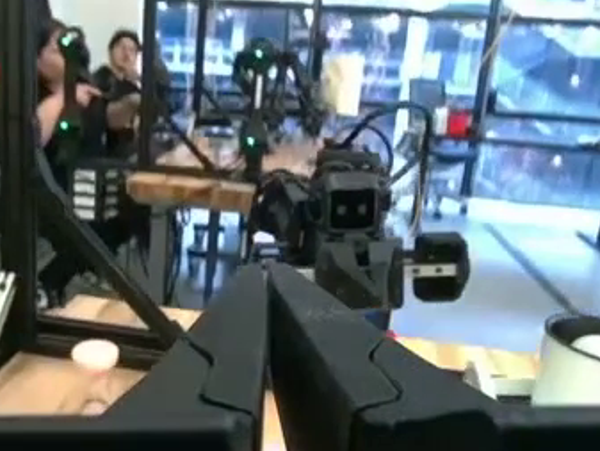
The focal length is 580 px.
<question>Of point 458,49 and point 397,255, which has the smaller depth?</question>
<answer>point 397,255</answer>
<question>Of point 84,97 and point 595,179, which has the smaller depth?</question>
<answer>point 84,97</answer>
<question>Of point 535,270 and point 355,366, which has the smaller depth?</question>
<answer>point 355,366</answer>
